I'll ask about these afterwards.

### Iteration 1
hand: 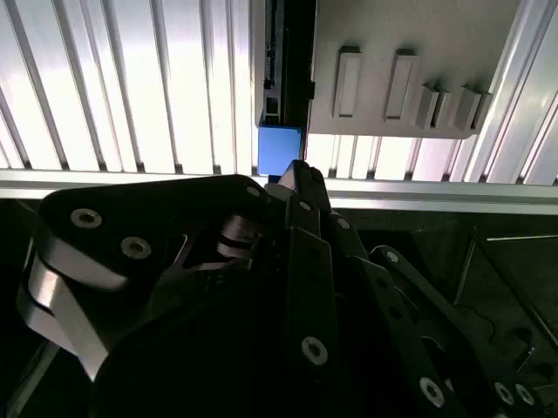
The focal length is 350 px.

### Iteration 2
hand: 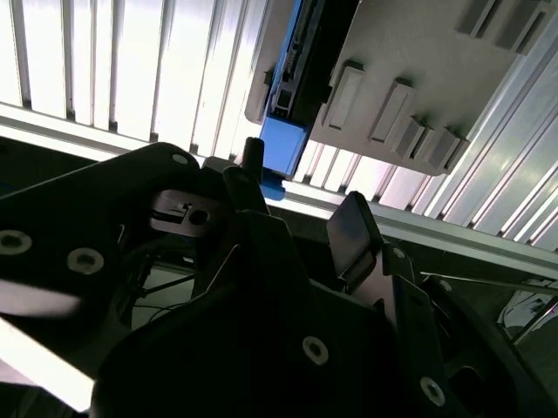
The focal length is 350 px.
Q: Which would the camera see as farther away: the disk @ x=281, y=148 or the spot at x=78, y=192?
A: The disk @ x=281, y=148
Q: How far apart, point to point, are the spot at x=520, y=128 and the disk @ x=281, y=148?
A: 27.8 centimetres
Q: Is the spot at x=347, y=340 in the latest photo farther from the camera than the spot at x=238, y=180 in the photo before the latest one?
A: No
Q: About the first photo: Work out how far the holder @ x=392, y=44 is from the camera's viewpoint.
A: 27.9 centimetres
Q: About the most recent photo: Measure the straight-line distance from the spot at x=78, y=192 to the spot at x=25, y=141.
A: 33.9 centimetres
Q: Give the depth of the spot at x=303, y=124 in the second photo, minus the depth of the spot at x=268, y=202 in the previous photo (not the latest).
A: 5.3 centimetres
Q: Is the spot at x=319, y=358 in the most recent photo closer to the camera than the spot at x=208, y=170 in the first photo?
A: Yes
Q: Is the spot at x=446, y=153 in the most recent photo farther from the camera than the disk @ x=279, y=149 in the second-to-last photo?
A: Yes
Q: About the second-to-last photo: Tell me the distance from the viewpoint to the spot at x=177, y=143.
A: 34.1 centimetres
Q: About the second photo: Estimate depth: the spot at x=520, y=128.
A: 32.5 centimetres
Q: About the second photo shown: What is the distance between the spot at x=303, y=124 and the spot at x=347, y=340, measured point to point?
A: 11.5 centimetres
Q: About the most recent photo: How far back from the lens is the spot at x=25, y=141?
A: 34.2 centimetres
